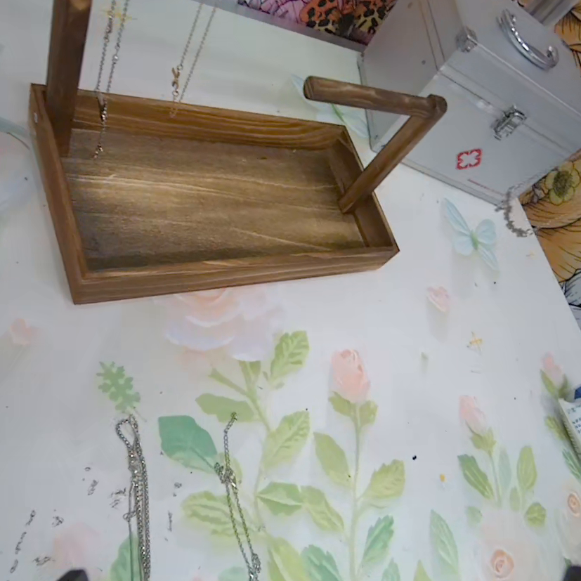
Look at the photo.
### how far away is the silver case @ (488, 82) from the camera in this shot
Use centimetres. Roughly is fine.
52 centimetres

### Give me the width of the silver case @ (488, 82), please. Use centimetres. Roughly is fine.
29 centimetres

